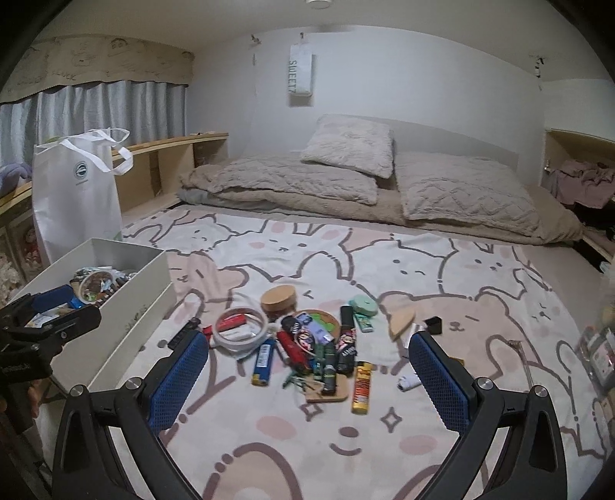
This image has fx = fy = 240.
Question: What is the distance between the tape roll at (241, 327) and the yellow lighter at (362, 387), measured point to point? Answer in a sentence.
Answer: The distance is about 209 millimetres.

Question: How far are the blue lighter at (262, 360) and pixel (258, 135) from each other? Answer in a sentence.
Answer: It's about 1247 millimetres.

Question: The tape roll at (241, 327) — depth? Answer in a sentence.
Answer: That's 364 millimetres.

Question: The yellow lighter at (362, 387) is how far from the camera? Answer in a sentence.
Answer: The depth is 271 millimetres.

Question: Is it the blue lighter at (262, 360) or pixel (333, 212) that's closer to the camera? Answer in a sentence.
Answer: It's the blue lighter at (262, 360).

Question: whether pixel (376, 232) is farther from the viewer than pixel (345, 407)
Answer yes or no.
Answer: yes

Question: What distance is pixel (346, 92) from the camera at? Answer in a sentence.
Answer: It's about 971 millimetres away.

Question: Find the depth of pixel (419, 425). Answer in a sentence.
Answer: The camera is 218 millimetres from pixel (419, 425).

